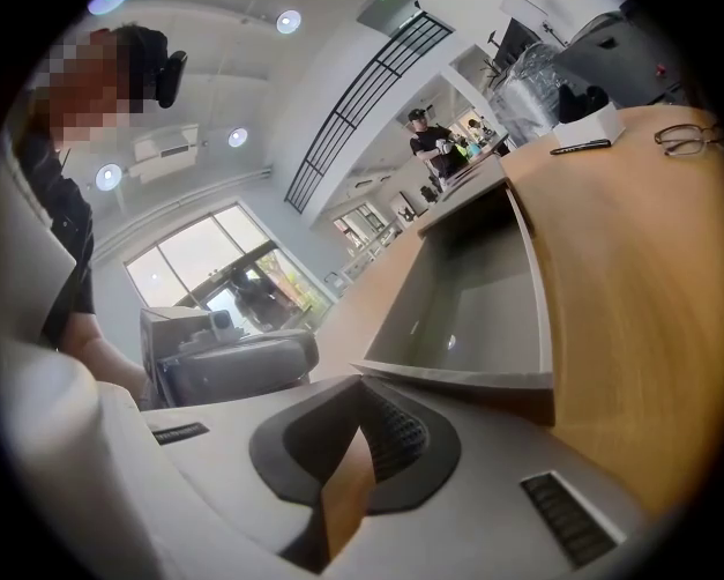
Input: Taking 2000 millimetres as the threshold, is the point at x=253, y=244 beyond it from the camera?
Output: yes
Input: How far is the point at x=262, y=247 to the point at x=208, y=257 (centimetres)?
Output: ~169.3 centimetres
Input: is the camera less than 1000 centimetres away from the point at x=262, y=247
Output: yes
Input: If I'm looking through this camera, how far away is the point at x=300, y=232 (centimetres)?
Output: ~591.4 centimetres
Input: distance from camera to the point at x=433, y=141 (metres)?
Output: ~1.761 metres
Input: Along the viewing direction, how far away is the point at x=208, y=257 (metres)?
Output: ~4.009 metres
